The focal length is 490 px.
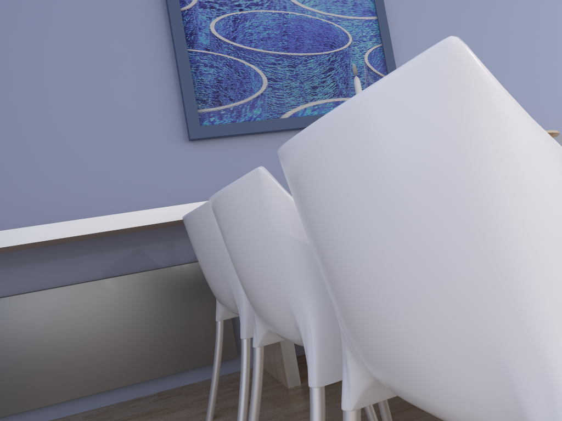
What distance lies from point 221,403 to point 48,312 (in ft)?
2.85

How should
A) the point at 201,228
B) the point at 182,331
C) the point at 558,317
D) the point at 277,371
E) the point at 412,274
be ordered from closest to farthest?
the point at 558,317 → the point at 412,274 → the point at 201,228 → the point at 277,371 → the point at 182,331

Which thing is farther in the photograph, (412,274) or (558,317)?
(412,274)

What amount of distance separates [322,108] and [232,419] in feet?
5.38

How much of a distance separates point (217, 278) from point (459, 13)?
2519 millimetres

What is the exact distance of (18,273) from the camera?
7.24ft

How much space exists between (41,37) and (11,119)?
1.39 ft

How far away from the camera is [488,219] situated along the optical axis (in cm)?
40

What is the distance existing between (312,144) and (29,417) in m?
2.24

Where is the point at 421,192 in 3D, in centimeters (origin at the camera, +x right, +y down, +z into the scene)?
(12, -2, 43)

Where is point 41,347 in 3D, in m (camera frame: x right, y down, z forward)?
(-1.05, 0.60, 2.14)

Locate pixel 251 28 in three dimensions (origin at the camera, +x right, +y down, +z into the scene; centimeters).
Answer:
(-16, -97, 258)

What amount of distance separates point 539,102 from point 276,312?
296 centimetres

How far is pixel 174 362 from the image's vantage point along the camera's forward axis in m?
2.30

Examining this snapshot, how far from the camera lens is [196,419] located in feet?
6.20

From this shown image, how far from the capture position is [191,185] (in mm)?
2480

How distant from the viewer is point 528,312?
0.39 meters

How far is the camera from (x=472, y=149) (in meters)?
0.39

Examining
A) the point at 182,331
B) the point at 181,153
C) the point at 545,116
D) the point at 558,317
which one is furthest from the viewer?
the point at 545,116

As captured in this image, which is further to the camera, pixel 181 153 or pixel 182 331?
pixel 181 153

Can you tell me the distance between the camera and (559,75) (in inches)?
130

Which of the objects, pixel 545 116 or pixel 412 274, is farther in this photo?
pixel 545 116

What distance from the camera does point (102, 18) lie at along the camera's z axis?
7.95ft
